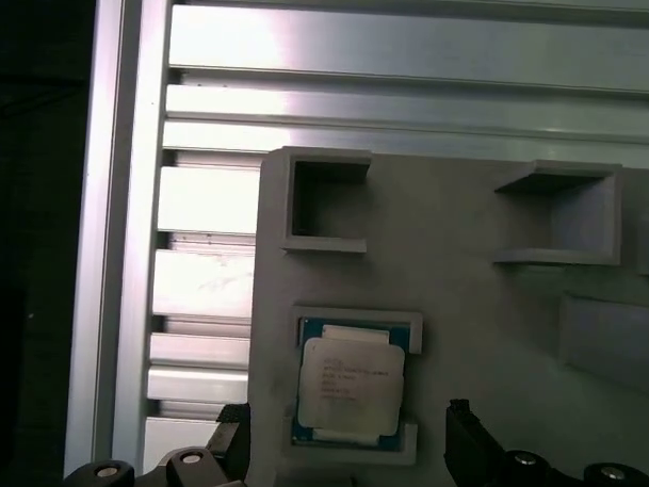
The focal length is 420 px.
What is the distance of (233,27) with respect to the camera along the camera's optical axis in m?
0.205

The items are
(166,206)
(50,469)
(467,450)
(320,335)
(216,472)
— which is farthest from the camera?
(50,469)

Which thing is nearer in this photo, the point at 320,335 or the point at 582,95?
the point at 320,335

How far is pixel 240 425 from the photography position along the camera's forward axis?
0.413 ft

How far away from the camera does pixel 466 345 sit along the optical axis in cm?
19.1

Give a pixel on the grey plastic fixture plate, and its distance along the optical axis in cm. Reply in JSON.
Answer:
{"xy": [463, 310], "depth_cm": 19.2}

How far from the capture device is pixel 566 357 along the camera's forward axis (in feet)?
0.619

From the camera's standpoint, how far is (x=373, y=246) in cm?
19.3

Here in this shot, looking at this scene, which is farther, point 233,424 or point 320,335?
point 320,335

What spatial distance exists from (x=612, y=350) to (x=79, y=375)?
230 millimetres

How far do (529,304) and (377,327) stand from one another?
7.2cm

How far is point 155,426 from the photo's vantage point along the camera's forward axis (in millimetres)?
196

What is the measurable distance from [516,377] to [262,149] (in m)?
0.158

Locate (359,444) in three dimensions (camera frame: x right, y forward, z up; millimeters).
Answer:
(15, 179, -86)

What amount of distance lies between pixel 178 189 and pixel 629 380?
0.661 ft

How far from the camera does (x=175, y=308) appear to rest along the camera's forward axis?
0.199 metres

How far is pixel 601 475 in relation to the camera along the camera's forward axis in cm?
9.6

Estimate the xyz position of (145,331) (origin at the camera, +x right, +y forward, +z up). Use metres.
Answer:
(-0.085, 0.199, -0.042)
